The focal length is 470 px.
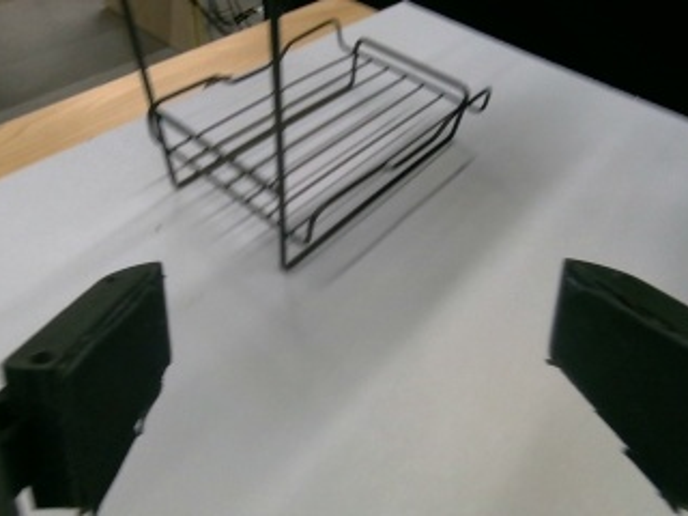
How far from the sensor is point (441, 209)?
13.13 inches

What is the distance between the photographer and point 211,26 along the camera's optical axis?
5.371 ft

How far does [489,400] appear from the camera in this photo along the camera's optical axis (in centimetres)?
24.4

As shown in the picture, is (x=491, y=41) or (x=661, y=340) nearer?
(x=661, y=340)

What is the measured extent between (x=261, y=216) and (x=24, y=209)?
0.158 metres

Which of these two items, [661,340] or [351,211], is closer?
[661,340]

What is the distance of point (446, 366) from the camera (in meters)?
0.254

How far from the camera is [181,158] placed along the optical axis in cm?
34.0

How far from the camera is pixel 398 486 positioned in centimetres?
21.2

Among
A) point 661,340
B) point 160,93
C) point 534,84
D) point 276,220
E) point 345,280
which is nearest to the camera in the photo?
point 661,340

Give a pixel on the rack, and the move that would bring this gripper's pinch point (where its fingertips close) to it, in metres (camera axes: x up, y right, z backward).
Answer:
(319,138), offset (0.103, -0.022, -0.260)

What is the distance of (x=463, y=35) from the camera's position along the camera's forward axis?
1.696 feet

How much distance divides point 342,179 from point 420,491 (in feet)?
0.700

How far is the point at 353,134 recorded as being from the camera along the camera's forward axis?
381 mm

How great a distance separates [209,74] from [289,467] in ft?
1.266

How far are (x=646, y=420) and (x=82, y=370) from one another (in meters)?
0.080

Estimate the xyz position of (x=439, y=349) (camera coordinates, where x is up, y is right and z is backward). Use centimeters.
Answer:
(-5.0, 5.2, -26.1)

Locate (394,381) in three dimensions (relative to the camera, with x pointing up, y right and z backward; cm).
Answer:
(-6.4, 2.6, -24.5)
